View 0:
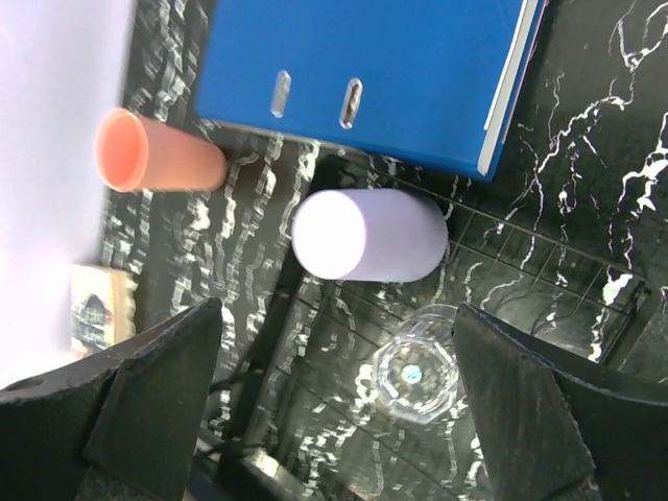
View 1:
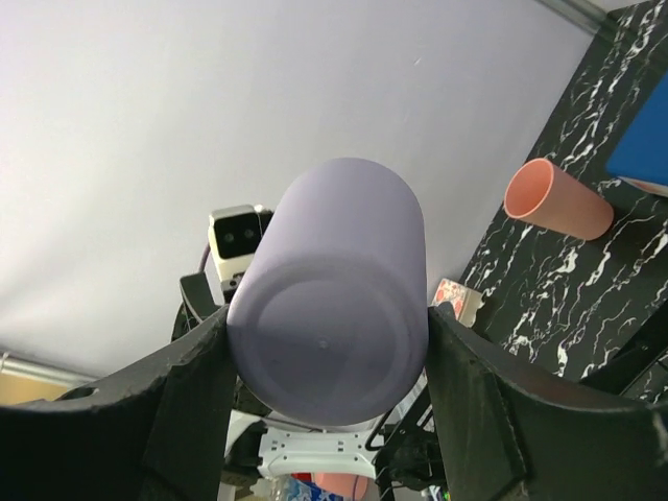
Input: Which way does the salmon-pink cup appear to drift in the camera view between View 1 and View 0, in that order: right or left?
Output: left
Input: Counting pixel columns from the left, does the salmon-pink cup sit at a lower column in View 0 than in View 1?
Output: yes
